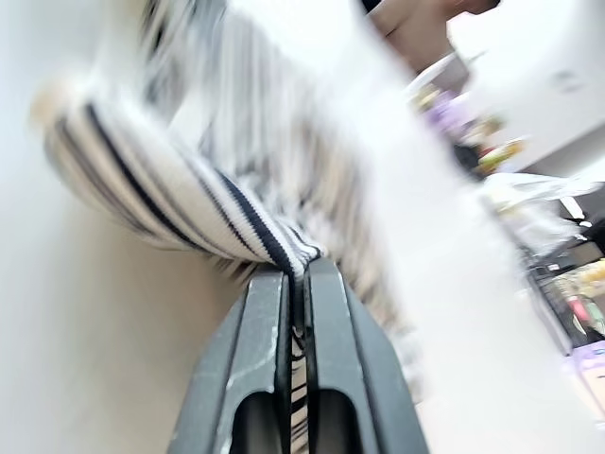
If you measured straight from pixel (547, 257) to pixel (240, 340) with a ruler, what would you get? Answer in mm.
938 mm
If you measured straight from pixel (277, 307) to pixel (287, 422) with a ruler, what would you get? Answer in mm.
24 mm
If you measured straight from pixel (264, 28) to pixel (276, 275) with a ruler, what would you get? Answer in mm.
124 mm
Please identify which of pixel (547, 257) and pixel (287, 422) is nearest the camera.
pixel (287, 422)
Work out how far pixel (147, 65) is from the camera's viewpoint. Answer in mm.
124 mm
